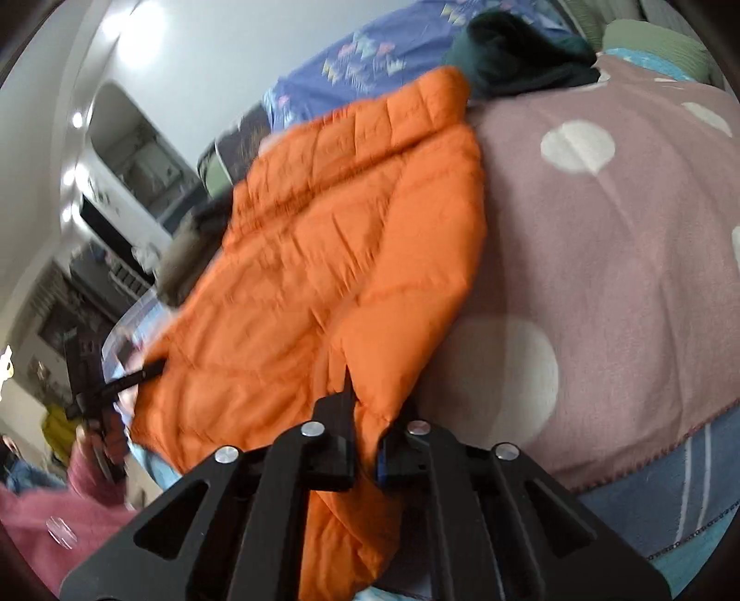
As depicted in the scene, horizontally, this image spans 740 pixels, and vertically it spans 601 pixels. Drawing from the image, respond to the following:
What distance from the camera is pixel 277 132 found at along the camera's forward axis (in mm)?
1178

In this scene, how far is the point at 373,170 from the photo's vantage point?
0.279 metres

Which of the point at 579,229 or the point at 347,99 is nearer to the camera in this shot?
the point at 579,229

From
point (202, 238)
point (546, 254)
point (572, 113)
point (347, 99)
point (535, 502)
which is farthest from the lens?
point (347, 99)

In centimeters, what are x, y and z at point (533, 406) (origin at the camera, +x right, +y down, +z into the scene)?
(7.3, 4.5, 10.4)

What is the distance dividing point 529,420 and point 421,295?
74mm

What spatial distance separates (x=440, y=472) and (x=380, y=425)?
1.09 inches

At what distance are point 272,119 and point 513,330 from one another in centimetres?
149.4

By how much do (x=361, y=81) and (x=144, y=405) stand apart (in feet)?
4.218

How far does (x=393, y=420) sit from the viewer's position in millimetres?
86

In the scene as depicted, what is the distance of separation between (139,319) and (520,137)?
3.664 ft

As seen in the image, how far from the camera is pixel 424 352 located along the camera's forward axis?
0.335 feet

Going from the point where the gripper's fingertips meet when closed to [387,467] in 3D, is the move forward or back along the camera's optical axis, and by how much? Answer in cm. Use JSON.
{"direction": "back", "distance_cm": 5.9}

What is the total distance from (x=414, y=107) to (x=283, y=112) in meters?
1.184

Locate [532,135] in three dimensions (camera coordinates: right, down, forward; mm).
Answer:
(157, -159, 204)

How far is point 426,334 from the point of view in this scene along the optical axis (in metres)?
0.105

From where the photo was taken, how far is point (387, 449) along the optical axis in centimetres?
7.7

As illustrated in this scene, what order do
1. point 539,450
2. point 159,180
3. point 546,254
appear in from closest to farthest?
point 539,450 → point 546,254 → point 159,180

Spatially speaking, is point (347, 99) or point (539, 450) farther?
point (347, 99)

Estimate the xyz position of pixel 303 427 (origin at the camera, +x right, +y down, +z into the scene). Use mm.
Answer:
(-20, 38, 80)

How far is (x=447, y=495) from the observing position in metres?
0.054

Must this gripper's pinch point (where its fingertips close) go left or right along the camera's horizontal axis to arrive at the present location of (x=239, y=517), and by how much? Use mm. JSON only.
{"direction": "left", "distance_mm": 34}

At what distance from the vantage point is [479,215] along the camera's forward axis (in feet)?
0.479

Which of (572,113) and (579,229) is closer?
(579,229)

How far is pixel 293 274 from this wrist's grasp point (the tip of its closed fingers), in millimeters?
138

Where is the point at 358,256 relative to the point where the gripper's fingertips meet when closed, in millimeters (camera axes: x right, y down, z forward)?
(-8, -70, 74)

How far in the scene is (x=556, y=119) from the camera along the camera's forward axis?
196 millimetres
